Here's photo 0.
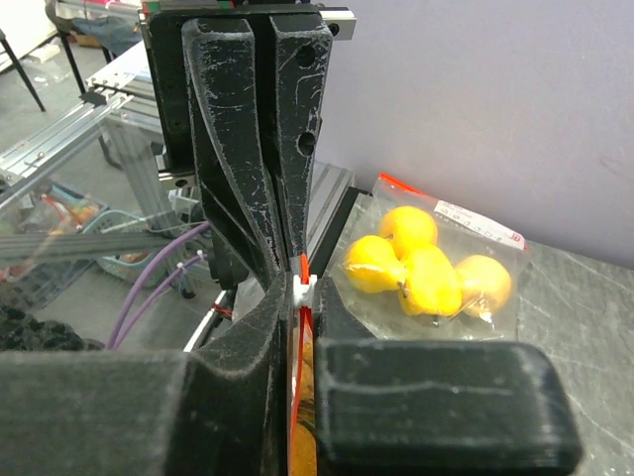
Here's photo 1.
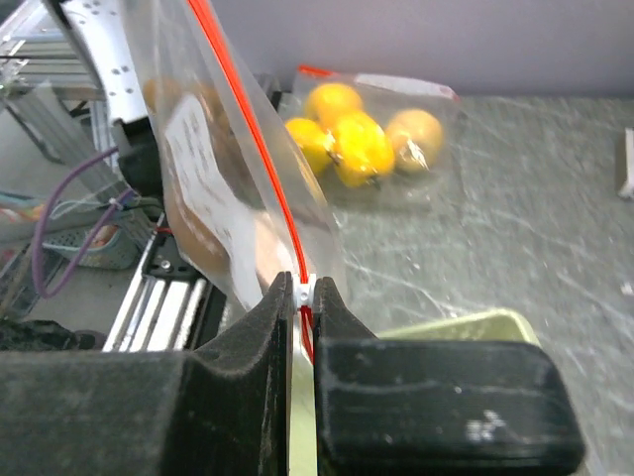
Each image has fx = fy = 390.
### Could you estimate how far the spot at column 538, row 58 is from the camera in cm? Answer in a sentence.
From the lens, the spot at column 538, row 58 is about 57.6 cm away.

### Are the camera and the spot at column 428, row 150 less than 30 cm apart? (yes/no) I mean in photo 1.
No.

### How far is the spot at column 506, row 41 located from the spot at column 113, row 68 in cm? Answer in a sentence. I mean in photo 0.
A string stretched from the spot at column 506, row 41 to the spot at column 113, row 68 would measure 84.5 cm.

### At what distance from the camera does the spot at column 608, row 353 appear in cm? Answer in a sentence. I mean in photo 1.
The picture puts the spot at column 608, row 353 at a depth of 37.5 cm.

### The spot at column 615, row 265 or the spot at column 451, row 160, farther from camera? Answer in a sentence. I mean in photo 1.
Given the spot at column 615, row 265 and the spot at column 451, row 160, the farther one from the lens is the spot at column 451, row 160.

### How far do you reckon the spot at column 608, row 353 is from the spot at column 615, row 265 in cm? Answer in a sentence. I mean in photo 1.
The direct distance between the spot at column 608, row 353 and the spot at column 615, row 265 works out to 10.7 cm.

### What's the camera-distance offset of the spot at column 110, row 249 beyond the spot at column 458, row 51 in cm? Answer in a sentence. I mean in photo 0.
Along the viewing axis, the spot at column 110, row 249 lies beyond the spot at column 458, row 51 by 43.6 cm.

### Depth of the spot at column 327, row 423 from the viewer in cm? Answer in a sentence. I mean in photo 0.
The depth of the spot at column 327, row 423 is 3.5 cm.

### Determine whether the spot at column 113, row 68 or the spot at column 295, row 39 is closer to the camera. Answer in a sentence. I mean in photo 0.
Of the spot at column 113, row 68 and the spot at column 295, row 39, nearest the camera position is the spot at column 295, row 39.

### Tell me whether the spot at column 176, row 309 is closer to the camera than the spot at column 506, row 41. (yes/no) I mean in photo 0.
No.

